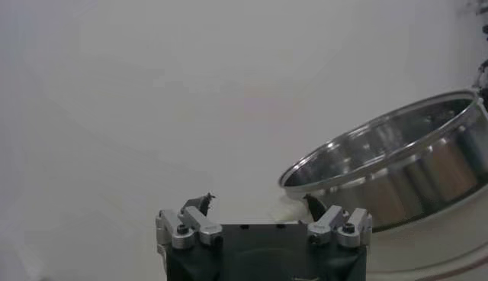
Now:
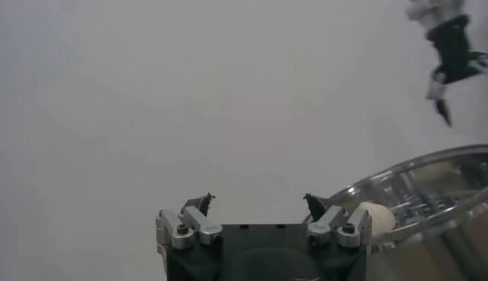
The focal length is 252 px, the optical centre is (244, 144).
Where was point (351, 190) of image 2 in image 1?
[330, 145]
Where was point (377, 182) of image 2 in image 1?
[354, 137]
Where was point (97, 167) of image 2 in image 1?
[79, 135]
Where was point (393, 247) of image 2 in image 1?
[363, 182]
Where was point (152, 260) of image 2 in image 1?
[141, 222]
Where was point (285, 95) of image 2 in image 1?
[267, 56]
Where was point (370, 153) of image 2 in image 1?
[351, 114]
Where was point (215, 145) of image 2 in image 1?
[198, 109]
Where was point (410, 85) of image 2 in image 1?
[391, 46]
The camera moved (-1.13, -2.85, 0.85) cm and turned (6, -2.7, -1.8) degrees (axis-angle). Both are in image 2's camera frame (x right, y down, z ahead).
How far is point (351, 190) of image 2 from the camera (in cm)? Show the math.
In image 1: (330, 145)
Lens distortion: small
With the camera's turn undone = (330, 145) rotated by (-6, 2.7, 1.8) degrees = (344, 175)
Disparity in y = 175 - 190 = -15 px
Pixels from centre = 175 - 144 = 31 px
Depth = (focal length × move down - pixels from centre × move ahead) / disparity = (252 × (-2.85) - 31 × 0.85) / (-15) = (-718.2 - 26.35) / (-15) = -744.55 / (-15) = 49.6 cm
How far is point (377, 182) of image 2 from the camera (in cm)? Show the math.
In image 1: (354, 137)
Lens distortion: small
With the camera's turn undone = (354, 137) rotated by (-6, 2.7, 1.8) degrees = (369, 167)
Disparity in y = 167 - 182 = -15 px
Pixels from centre = 167 - 144 = 23 px
Depth = (focal length × move down - pixels from centre × move ahead) / disparity = (252 × (-2.85) - 23 × 0.85) / (-15) = (-718.2 - 19.55) / (-15) = -737.75 / (-15) = 49.2 cm
